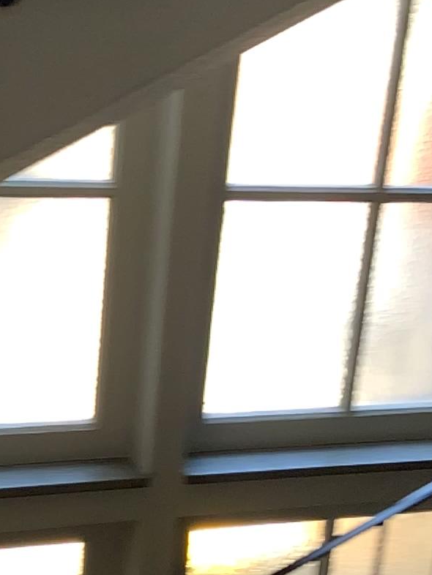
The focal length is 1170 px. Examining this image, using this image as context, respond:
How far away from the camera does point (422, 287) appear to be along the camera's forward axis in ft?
14.7

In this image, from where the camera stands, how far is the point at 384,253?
4.39m

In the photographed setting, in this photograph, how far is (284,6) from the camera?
190cm

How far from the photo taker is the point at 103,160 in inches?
155

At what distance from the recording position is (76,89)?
1782 millimetres

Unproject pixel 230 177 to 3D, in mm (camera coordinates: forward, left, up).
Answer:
(4041, -46, 378)

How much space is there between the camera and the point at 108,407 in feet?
13.5

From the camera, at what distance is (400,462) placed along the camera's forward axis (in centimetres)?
453

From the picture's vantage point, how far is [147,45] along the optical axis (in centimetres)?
181

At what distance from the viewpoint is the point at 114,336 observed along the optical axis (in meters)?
4.08

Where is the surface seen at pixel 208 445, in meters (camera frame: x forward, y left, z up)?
(4.25, 0.03, -0.58)

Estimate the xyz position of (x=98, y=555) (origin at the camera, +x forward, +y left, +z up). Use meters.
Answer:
(4.18, 0.43, -0.97)
